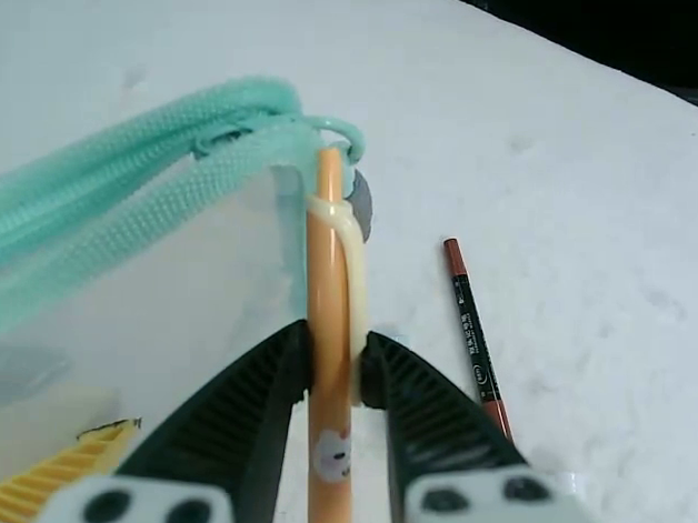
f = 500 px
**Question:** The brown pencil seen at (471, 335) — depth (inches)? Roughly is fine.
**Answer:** 12

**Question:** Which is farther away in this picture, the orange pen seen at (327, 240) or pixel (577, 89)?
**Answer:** pixel (577, 89)

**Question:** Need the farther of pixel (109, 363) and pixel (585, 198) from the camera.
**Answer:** pixel (585, 198)

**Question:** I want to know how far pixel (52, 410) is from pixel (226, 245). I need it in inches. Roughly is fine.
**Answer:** 5

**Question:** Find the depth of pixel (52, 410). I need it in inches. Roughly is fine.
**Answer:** 11

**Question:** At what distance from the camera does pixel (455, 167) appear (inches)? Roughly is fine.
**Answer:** 14

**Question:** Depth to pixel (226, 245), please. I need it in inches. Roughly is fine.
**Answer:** 13

